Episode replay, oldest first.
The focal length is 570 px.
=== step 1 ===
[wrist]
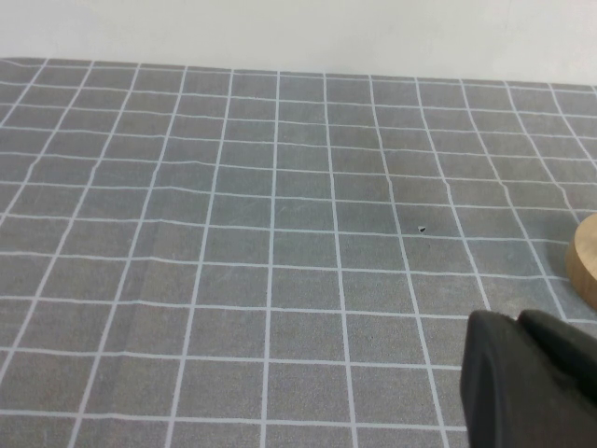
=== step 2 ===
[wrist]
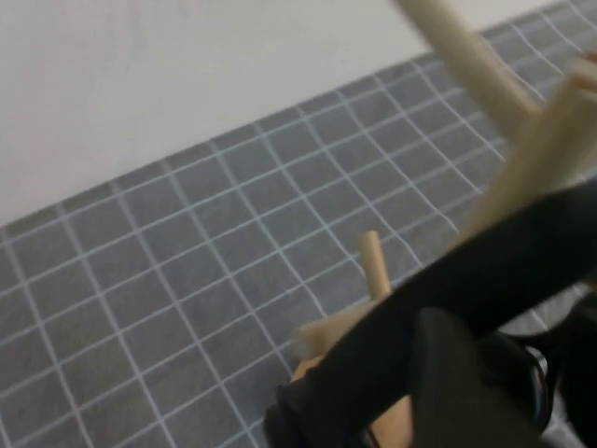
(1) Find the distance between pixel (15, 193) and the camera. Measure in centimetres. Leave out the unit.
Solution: 49.7
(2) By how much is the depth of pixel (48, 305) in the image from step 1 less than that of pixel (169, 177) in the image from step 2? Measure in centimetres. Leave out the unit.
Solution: 20.0
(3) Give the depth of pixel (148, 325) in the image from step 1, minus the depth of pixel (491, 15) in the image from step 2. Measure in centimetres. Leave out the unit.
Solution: -36.0
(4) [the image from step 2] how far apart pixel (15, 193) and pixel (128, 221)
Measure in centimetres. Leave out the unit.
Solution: 9.6
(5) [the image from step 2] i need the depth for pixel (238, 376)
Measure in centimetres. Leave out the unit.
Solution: 44.6
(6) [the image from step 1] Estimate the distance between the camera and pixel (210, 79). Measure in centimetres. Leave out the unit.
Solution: 61.8
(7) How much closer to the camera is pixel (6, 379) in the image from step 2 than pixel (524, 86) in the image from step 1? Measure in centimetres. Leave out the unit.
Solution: 22.0
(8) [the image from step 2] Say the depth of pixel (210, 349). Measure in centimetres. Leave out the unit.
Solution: 45.8
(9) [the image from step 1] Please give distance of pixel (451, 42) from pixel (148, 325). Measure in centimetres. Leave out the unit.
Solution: 45.8
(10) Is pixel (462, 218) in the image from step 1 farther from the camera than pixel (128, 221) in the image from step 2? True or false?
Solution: False
